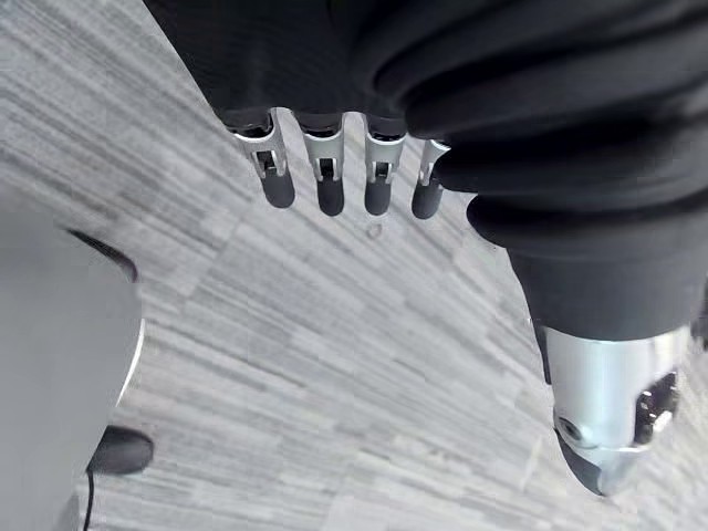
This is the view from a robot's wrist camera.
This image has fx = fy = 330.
Operator: Looking at this photo, what's the depth of point (418,260), in meters? Tell me briefly.
Robot: Roughly 0.796 m.
Operator: Looking at this photo, what's the depth of point (158,127), in meters? Tell me briefly.
Robot: Roughly 0.495 m.
Operator: Looking at this photo, what's the depth of point (267,499), in meters? Tell me briefly.
Robot: Roughly 0.650 m.
Operator: Looking at this photo, what's the depth of point (100,500), in meters? Tell me briefly.
Robot: Roughly 0.502 m.
